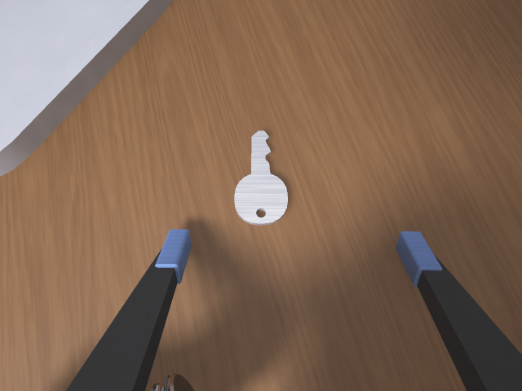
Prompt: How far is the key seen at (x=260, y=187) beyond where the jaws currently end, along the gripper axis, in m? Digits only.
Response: 0.018

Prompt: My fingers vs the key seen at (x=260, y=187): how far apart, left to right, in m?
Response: 0.013 to the left

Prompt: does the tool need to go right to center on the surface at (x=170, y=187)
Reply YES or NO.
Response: NO.

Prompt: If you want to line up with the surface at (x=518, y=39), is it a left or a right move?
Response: right

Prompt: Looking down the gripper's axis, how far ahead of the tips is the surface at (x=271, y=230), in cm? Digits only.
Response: 0.6

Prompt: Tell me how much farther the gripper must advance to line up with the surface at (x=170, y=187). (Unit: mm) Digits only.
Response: 20

